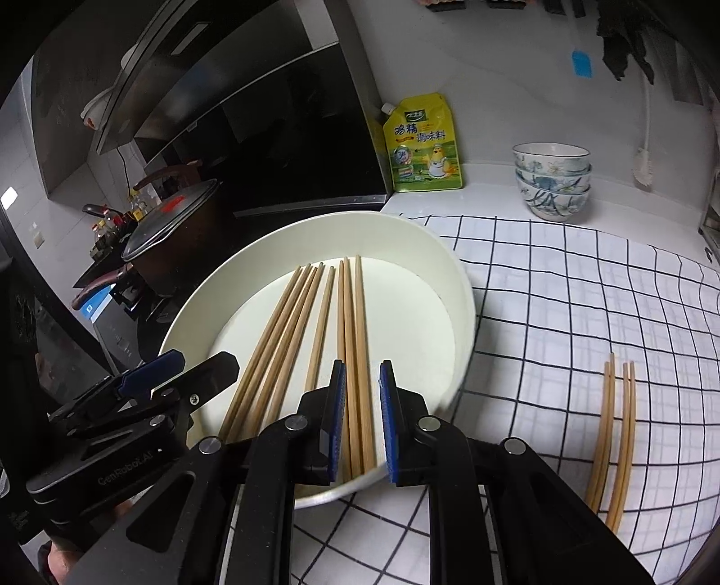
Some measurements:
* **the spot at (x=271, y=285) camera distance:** 337 mm
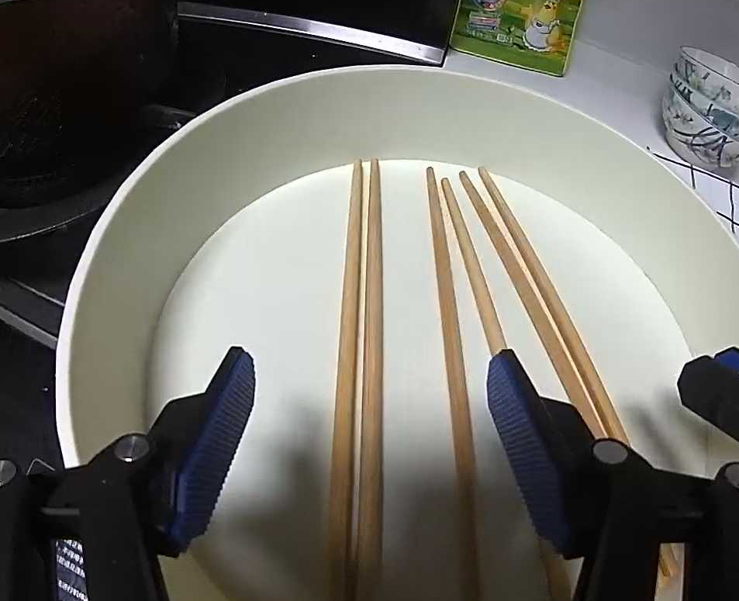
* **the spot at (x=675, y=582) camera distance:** 140 mm
